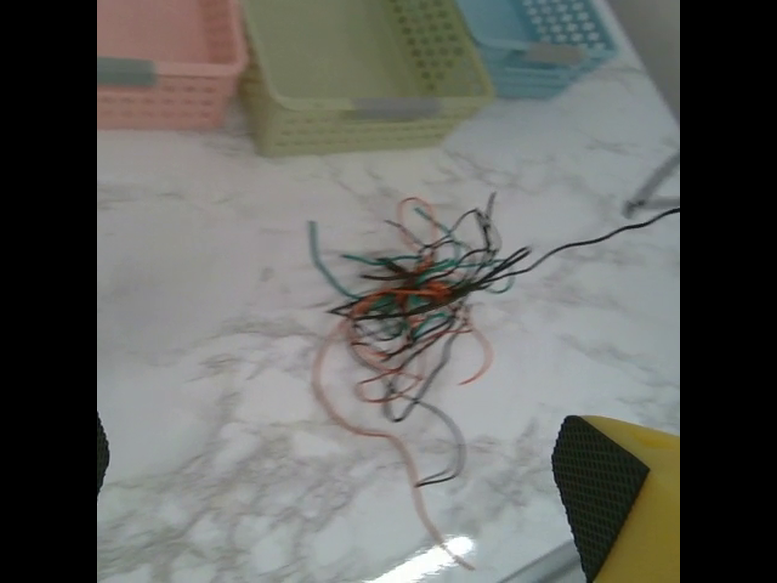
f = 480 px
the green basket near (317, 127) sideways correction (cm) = left by 1.4
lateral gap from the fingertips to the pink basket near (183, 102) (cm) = left by 11.5
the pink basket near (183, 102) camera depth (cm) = 35.8
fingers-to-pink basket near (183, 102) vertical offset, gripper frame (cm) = up by 2.2
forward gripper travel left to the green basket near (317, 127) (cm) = 33.3
